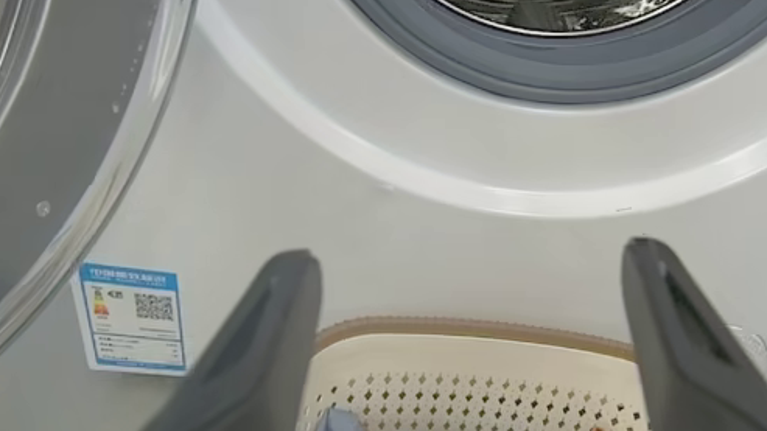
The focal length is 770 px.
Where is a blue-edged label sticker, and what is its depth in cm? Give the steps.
Pixel: (129, 297)
Edges: (83, 318), (181, 318)
Apparent span = 181 - 83 = 98 px
Actual span ~ 6.8 cm
Depth = focal length * actual span / apparent span = 770 * 6.8 / 98 = 53.4 cm
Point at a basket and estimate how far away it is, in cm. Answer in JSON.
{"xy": [462, 383], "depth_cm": 53.1}
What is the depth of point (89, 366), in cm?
55.4
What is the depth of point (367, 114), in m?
0.456
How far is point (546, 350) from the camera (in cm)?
52.5
